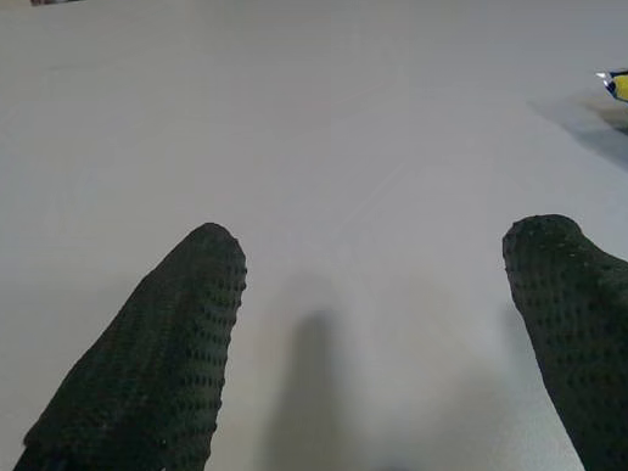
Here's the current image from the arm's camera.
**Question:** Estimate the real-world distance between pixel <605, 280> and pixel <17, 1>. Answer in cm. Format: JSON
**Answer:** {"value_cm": 114.4}

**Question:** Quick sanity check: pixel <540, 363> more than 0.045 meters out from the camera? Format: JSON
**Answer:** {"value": true}

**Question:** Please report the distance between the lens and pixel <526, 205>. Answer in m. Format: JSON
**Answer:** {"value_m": 0.207}

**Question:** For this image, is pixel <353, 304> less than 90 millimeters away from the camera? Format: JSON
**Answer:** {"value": false}

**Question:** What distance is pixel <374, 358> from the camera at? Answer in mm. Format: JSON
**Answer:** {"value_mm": 154}

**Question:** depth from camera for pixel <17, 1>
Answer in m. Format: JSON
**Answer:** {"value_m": 0.933}

